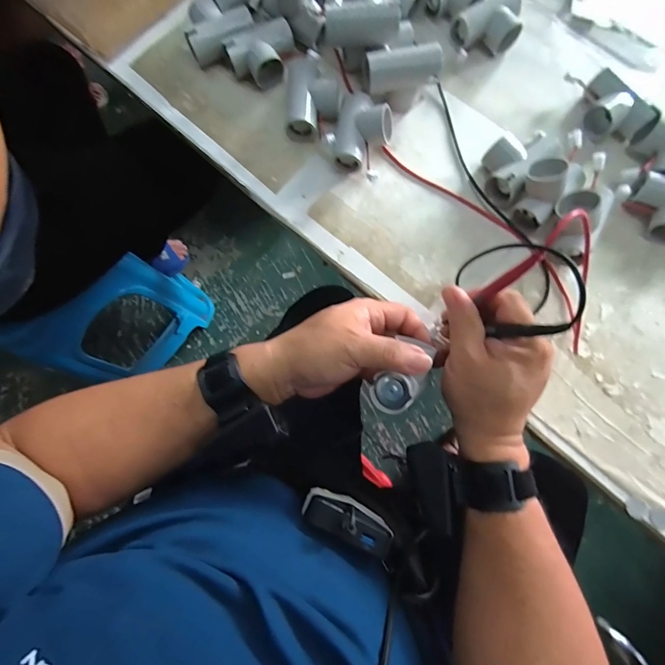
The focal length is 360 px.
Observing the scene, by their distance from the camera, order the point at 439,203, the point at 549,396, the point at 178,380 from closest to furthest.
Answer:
1. the point at 178,380
2. the point at 549,396
3. the point at 439,203

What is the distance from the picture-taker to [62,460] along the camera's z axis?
0.920 feet

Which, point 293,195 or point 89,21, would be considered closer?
point 293,195

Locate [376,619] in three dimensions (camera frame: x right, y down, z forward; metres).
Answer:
(0.032, 0.210, 0.265)

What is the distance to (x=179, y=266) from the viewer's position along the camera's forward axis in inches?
40.40

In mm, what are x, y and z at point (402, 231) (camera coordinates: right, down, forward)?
(73, -105, 377)

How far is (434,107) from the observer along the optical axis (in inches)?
16.02

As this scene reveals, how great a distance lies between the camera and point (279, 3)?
39.0 cm

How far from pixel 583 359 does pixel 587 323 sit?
3.7 cm

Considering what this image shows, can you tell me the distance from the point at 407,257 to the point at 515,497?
0.231 meters

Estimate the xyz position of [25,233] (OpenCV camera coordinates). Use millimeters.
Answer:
(-430, -139, 507)

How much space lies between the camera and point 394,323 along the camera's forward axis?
0.322 m

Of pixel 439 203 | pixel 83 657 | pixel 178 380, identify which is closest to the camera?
pixel 83 657

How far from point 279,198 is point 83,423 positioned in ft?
0.905

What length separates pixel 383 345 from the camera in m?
0.273

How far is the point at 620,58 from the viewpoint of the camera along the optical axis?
41.9 centimetres

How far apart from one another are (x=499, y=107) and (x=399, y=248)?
0.207m

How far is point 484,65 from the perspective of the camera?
42.0 centimetres

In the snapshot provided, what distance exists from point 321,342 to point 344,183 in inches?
7.90

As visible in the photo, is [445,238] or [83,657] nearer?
[83,657]

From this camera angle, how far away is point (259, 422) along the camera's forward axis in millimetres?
288

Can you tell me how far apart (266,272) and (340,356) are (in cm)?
92.8

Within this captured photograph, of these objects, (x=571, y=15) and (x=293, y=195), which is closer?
(x=293, y=195)
